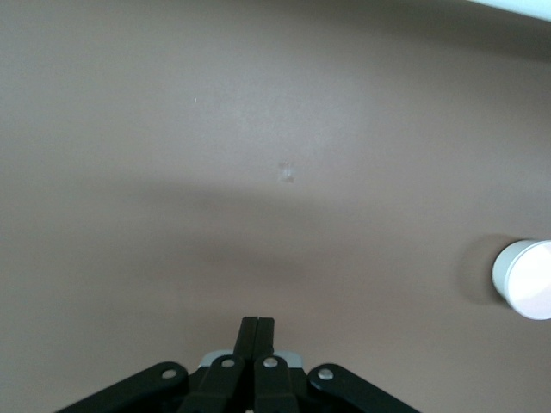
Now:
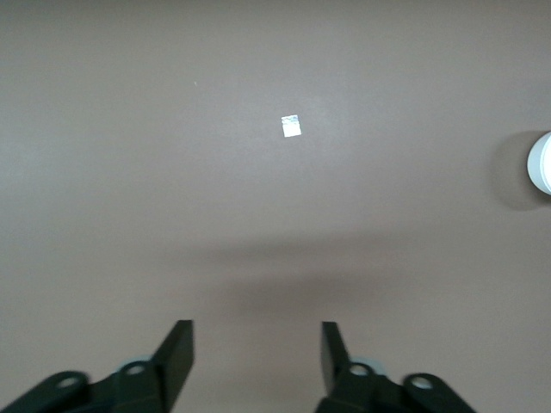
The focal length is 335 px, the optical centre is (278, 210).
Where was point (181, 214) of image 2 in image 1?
[147, 231]
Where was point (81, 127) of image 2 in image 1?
[52, 108]
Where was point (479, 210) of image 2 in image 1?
[440, 294]
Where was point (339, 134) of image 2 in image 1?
[332, 192]
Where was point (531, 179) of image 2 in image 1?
[493, 278]
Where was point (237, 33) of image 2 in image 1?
[255, 57]
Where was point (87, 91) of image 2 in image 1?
[68, 70]
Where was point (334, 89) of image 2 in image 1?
[340, 146]
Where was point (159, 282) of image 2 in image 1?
[107, 295]
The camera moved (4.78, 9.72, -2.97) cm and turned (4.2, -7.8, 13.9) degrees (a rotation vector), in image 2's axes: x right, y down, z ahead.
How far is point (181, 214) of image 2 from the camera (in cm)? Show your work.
In image 1: (147, 231)
Lens distortion: small
With the camera's turn undone = (147, 231) rotated by (-4.2, 7.8, -13.9) degrees = (207, 279)
Shift in y = 279 − 214 = 65 px
Pixels from centre = 279 − 210 = 69 px
Depth = (focal length × move down − pixels from centre × move ahead) ÷ shift = (335 × 9.72 − 69 × (-2.97)) ÷ 65 = (3256.2 − (-204.93)) ÷ 65 = 3461.13 ÷ 65 = 53.2 cm
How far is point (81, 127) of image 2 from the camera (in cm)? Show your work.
In image 1: (52, 108)
Lens distortion: small
With the camera's turn undone = (52, 108) rotated by (-4.2, 7.8, -13.9) degrees = (102, 187)
Shift in y = 187 − 127 = 60 px
Pixels from centre = 187 − 210 = -23 px
Depth = (focal length × move down − pixels from centre × move ahead) ÷ shift = (335 × 9.72 − (-23) × (-2.97)) ÷ 60 = (3256.2 − 68.31) ÷ 60 = 3187.89 ÷ 60 = 53.1 cm
